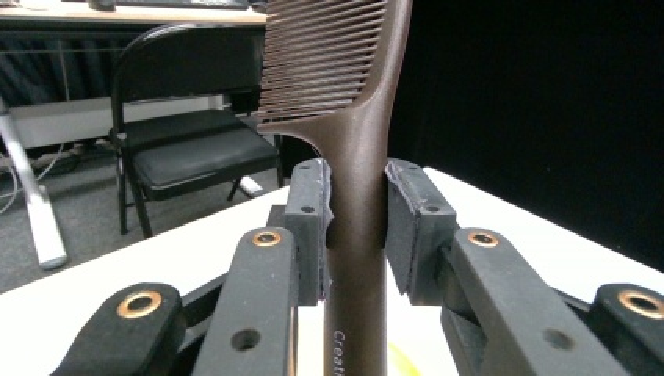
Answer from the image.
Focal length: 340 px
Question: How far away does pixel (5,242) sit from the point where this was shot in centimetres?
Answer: 112.9

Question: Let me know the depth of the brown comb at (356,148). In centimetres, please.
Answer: 9.9

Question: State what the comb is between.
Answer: The comb is between the two jaws of the gripper.

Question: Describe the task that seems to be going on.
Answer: The gripper is holding a comb upright by its handle over a white table.

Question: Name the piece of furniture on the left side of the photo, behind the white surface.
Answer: a black folding chair

